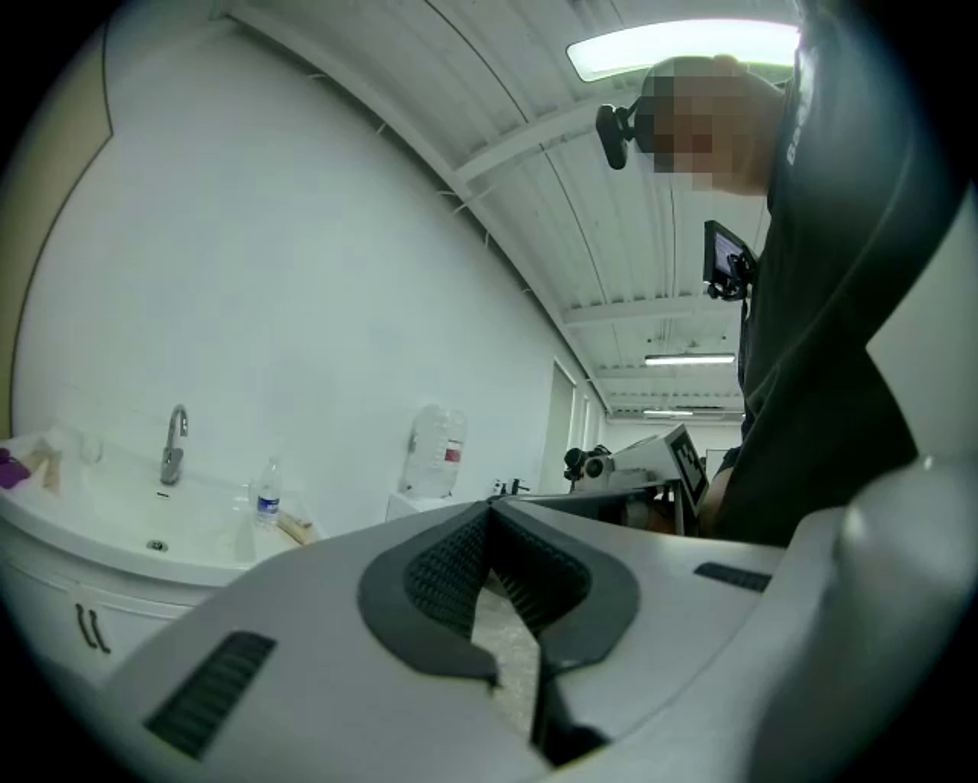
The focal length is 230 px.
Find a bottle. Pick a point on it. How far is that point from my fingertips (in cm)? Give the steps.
Where the fingertips would meet: pixel (504, 498), depth ≈ 11.0 cm
Bottle: pixel (433, 464), depth ≈ 103.6 cm
Ahead = object depth - fingertip depth = 103.6 - 11.0 = 92.6 cm
Right of the fingertips ≈ -26.6 cm
Down from the fingertips ≈ 28.0 cm
Straight-line distance = √(ahead² + right² + down²) = √(92.6² + (-26.6)² + 28.0²) = 100.3 cm
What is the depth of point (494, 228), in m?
1.58
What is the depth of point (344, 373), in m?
0.90
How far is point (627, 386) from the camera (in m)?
3.72
